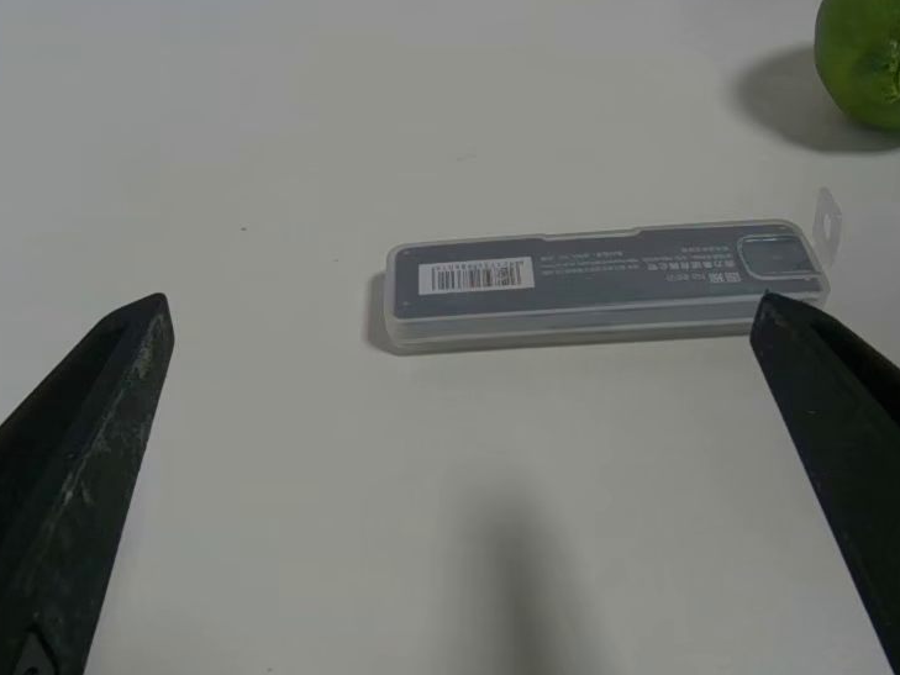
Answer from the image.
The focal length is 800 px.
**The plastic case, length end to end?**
It's about 12.3 cm long.

